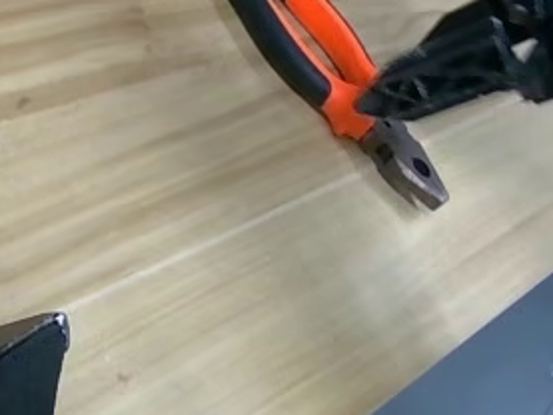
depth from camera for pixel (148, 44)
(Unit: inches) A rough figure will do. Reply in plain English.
In this image, the depth of pixel (148, 44) is roughly 14 in.

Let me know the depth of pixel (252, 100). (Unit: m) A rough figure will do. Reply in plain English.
In this image, the depth of pixel (252, 100) is roughly 0.38 m.

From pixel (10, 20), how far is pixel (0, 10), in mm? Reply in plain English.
As the crow flies, pixel (10, 20) to pixel (0, 10) is 6 mm.

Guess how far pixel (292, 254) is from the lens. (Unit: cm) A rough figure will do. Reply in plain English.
Pixel (292, 254) sits 34 cm from the camera.

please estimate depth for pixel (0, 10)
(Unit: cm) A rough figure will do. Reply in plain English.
Measured from the camera, pixel (0, 10) is 33 cm away.

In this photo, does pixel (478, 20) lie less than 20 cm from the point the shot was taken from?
no

